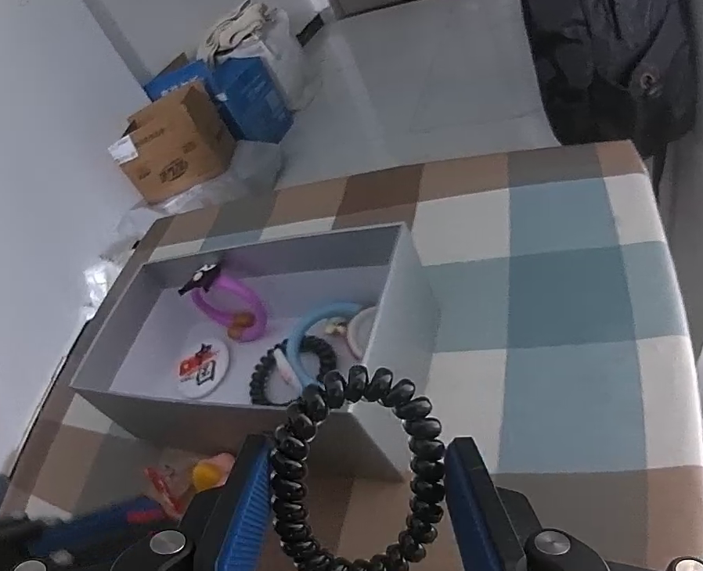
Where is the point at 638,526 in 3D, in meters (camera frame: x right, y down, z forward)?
(0.107, 0.088, 0.140)

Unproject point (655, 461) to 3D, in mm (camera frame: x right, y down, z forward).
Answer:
(120, 67, 154)

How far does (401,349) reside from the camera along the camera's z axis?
19.8 centimetres

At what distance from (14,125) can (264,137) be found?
2.448ft

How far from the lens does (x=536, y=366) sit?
207mm

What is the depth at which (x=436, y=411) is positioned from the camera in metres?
0.21

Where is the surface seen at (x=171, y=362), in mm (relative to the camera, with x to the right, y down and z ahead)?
(-122, 50, 306)

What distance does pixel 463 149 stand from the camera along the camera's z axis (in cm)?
110.4

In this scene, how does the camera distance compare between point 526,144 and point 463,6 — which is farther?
point 463,6

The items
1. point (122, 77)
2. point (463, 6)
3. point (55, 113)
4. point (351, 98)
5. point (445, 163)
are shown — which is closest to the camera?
point (445, 163)

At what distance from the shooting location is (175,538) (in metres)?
0.07

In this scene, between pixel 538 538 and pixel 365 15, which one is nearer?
pixel 538 538

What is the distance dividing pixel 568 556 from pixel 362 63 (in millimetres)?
1906

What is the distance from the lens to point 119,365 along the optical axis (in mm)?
268

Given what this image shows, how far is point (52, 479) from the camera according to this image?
28.0cm

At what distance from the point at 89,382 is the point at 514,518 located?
248 mm

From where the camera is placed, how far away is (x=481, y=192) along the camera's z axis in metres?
0.31

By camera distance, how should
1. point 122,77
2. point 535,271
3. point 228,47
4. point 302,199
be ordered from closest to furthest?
point 535,271 → point 302,199 → point 122,77 → point 228,47

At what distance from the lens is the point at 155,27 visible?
4.434ft

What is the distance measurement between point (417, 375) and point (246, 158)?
3.778ft

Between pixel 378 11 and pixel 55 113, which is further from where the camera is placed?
pixel 378 11

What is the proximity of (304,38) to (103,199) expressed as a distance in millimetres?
1515

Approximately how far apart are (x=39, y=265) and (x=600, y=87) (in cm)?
117.0
